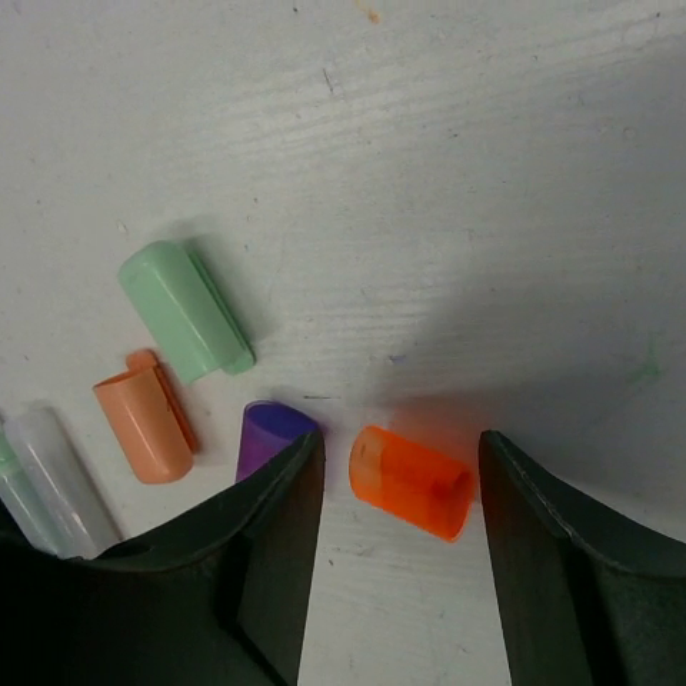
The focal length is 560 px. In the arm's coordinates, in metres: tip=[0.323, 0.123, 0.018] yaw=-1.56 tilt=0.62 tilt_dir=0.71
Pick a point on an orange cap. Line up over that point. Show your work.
Orange cap: at (413, 482)
Where the gripper would land: (415, 404)
Error right in the picture ~ 0.007 m
Error up in the picture ~ -0.013 m
Picture right, in the arm's axes = (cos(yaw), sin(yaw)) = (cos(-1.56), sin(-1.56)) = (0.011, -1.000)
Picture up, in the arm's axes = (-sin(yaw), cos(yaw)) = (1.000, 0.011)
Move = error right * picture right + error up * picture up = 0.007 * (0.011, -1.000) + (-0.013) * (1.000, 0.011) = (-0.013, -0.007) m
Goal = tip + move = (0.323, 0.123) + (-0.013, -0.007) = (0.310, 0.116) m
Distance to move = sqrt((-0.013)**2 + (-0.007)**2) = 0.015 m
Already lined up (within 0.02 m)? 0.015 < 0.02, so yes
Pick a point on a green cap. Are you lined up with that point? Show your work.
Green cap: at (183, 312)
Where the gripper would land: (415, 404)
Error right in the picture ~ -0.063 m
Error up in the picture ~ 0.024 m
Picture right, in the arm's axes = (cos(yaw), sin(yaw)) = (cos(-1.56), sin(-1.56)) = (0.011, -1.000)
Picture up, in the arm's axes = (-sin(yaw), cos(yaw)) = (1.000, 0.011)
Move = error right * picture right + error up * picture up = -0.063 * (0.011, -1.000) + 0.024 * (1.000, 0.011) = (0.023, 0.063) m
Goal = tip + move = (0.323, 0.123) + (0.023, 0.063) = (0.346, 0.186) m
Distance to move = sqrt(0.023**2 + 0.063**2) = 0.067 m
Lined up (within 0.02 m)? 0.067 >= 0.02, so no
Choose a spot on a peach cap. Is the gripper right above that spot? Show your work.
Peach cap: at (145, 425)
Where the gripper would land: (415, 404)
Error right in the picture ~ -0.089 m
Error up in the picture ~ -0.020 m
Picture right, in the arm's axes = (cos(yaw), sin(yaw)) = (cos(-1.56), sin(-1.56)) = (0.011, -1.000)
Picture up, in the arm's axes = (-sin(yaw), cos(yaw)) = (1.000, 0.011)
Move = error right * picture right + error up * picture up = -0.089 * (0.011, -1.000) + (-0.020) * (1.000, 0.011) = (-0.021, 0.089) m
Goal = tip + move = (0.323, 0.123) + (-0.021, 0.089) = (0.302, 0.212) m
Distance to move = sqrt((-0.021)**2 + 0.089**2) = 0.091 m
Lined up (within 0.02 m)? 0.091 >= 0.02, so no
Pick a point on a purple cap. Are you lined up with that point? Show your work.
Purple cap: at (269, 432)
Where the gripper would land: (415, 404)
Error right in the picture ~ -0.040 m
Error up in the picture ~ -0.012 m
Picture right, in the arm's axes = (cos(yaw), sin(yaw)) = (cos(-1.56), sin(-1.56)) = (0.011, -1.000)
Picture up, in the arm's axes = (-sin(yaw), cos(yaw)) = (1.000, 0.011)
Move = error right * picture right + error up * picture up = -0.040 * (0.011, -1.000) + (-0.012) * (1.000, 0.011) = (-0.012, 0.040) m
Goal = tip + move = (0.323, 0.123) + (-0.012, 0.040) = (0.311, 0.163) m
Distance to move = sqrt((-0.012)**2 + 0.040**2) = 0.042 m
Lined up (within 0.02 m)? 0.042 >= 0.02, so no
